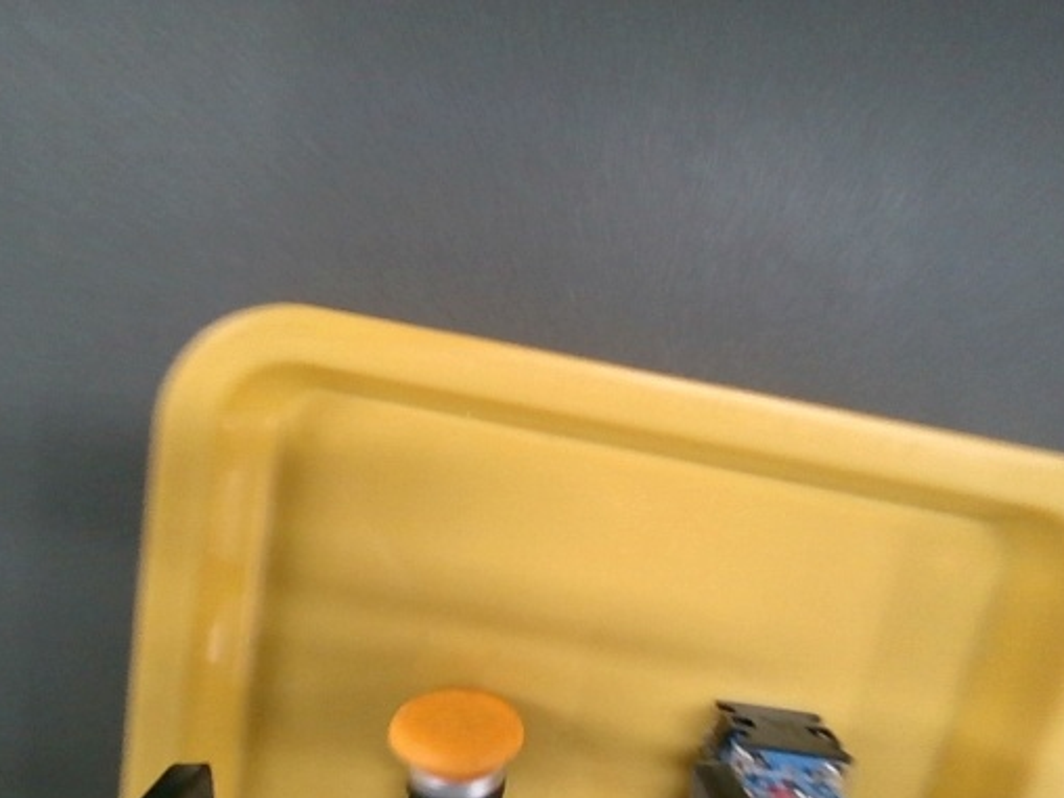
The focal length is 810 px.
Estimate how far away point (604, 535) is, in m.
0.24
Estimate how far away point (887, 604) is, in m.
0.24
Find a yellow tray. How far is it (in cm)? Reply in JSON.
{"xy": [396, 512], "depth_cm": 24.3}
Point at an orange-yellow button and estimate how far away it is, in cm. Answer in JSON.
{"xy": [457, 734], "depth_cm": 23.3}
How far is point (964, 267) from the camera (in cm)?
22.1
